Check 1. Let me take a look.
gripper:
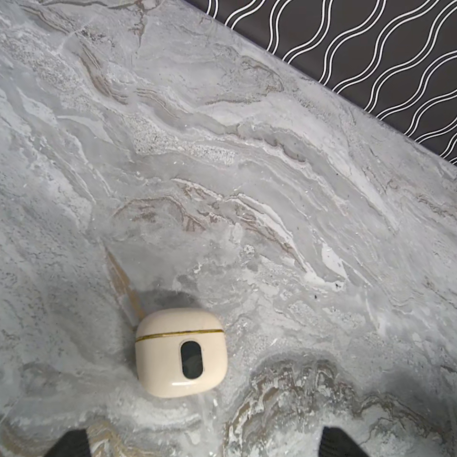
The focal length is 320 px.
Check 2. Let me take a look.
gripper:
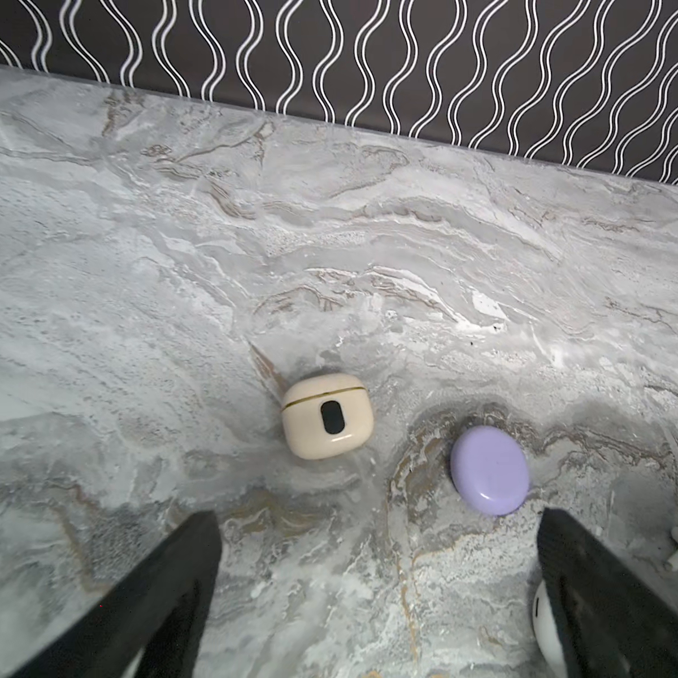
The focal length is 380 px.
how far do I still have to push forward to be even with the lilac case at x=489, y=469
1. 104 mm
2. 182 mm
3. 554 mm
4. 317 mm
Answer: 1
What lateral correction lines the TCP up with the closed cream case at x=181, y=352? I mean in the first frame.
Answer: Left: 13 mm.
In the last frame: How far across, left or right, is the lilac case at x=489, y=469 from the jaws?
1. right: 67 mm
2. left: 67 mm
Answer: 1
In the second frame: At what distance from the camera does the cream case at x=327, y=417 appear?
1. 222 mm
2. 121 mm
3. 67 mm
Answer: 1
